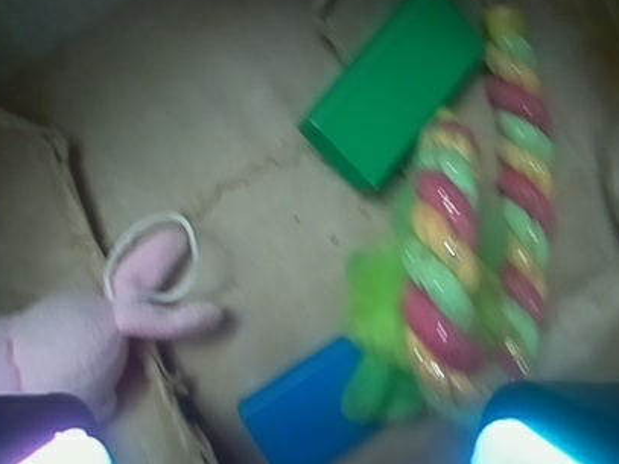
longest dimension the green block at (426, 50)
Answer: It's about 0.063 meters long.
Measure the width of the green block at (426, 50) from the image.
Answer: About 0.030 meters.
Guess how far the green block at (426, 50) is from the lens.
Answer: It's roughly 0.155 meters from the lens.
